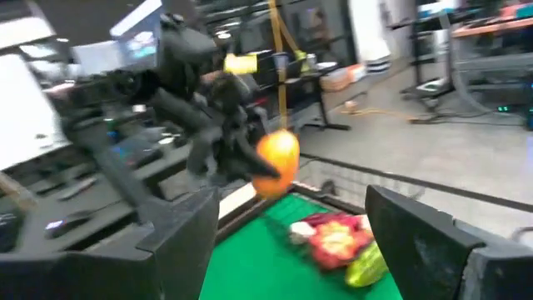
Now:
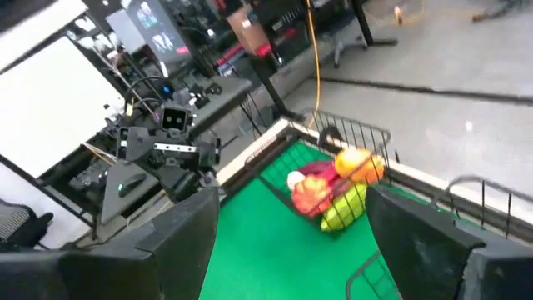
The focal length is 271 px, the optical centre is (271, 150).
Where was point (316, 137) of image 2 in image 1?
[316, 191]
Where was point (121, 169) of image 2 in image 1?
[52, 206]
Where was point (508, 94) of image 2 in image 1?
[446, 185]
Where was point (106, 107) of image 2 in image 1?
[39, 136]
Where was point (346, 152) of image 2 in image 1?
hidden
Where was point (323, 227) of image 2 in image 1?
[349, 281]
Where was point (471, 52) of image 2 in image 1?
[412, 147]
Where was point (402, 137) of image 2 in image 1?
hidden
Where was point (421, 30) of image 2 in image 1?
[370, 122]
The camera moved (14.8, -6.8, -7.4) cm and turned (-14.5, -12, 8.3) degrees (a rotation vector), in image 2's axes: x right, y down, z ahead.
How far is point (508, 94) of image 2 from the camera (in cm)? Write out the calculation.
In image 1: (446, 185)
Lens distortion: small
Corrected for the turn = (446, 185) rotated by (14.5, 12, -8.3) degrees = (542, 80)
Shift in x = 542 - 508 = 34 px
Pixels from centre = 542 - 271 = 271 px
Depth = (focal length × move right - pixels from centre × move ahead) / shift = (271 × 14.8 - 271 × (-7.4)) / 34 = (4010.8 - (-2005.4)) / 34 = 6016.2 / 34 = 176.9 cm
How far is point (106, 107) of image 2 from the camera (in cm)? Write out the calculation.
In image 1: (39, 136)
Lens distortion: small
Corrected for the turn = (39, 136) rotated by (14.5, 12, -8.3) degrees = (114, 99)
Shift in x = 114 - 106 = 8 px, too small to triangulate
Depth by eye ≈ 301.7 cm
